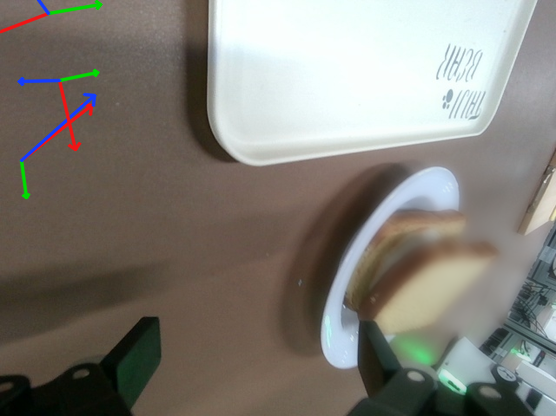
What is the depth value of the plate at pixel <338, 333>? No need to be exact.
About 0.30 m.
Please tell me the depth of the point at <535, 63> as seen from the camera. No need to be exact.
About 0.45 m.
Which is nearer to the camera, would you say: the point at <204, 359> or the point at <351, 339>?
The point at <204, 359>.
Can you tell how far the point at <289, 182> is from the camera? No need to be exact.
About 0.23 m.
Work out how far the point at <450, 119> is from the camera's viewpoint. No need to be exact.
About 0.35 m.
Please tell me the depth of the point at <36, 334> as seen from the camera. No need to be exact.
About 0.16 m.
